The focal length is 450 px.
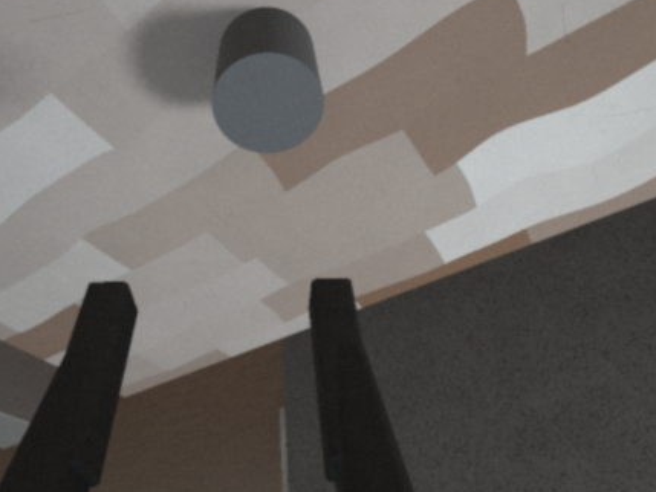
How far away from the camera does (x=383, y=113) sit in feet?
0.74

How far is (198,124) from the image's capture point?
215 millimetres

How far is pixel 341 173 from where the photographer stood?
9.81 inches

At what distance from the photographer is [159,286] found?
0.30 m

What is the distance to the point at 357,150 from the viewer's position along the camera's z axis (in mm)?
239

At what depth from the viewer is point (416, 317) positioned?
0.68m

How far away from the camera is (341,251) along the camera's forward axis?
0.30 meters

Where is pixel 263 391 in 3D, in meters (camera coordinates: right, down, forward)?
(-0.363, 0.802, 2.501)

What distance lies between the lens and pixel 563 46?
211 millimetres

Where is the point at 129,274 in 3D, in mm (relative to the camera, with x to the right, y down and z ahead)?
(-135, 19, 292)
